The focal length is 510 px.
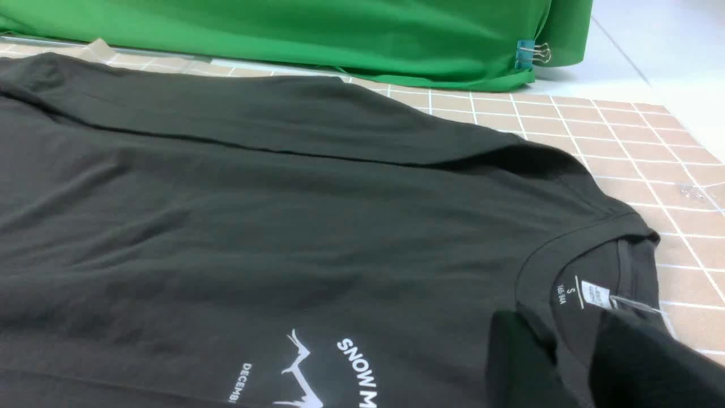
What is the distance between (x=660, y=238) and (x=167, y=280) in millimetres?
357

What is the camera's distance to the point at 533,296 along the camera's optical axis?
0.333 m

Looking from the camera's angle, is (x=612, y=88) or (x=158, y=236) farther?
(x=612, y=88)

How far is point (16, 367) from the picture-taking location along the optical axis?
0.273 meters

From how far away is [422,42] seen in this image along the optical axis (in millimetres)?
675

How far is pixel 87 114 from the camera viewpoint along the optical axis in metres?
0.465

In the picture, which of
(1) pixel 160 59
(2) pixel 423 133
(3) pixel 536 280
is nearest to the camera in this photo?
(3) pixel 536 280

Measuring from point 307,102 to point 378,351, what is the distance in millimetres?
300

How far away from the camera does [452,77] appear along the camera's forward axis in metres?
0.686

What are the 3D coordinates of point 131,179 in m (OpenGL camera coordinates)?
(-0.183, 0.024, -0.407)

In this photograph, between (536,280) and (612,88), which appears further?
(612,88)

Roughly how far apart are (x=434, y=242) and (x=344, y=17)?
1.333 feet

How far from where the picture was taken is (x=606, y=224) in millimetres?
393

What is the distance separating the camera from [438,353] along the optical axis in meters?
0.292

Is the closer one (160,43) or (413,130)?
(413,130)

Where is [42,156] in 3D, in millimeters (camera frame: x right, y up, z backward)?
(-259, 43, -418)

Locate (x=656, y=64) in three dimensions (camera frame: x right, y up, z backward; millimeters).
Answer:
(424, 208, -743)

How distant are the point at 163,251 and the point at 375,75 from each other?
43.5cm

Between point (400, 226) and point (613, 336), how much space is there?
27.5cm

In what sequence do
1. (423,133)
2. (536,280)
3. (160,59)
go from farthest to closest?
(160,59) → (423,133) → (536,280)

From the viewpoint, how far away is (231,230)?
0.372 metres

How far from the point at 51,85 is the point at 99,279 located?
283 mm

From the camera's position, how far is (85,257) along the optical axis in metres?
0.341
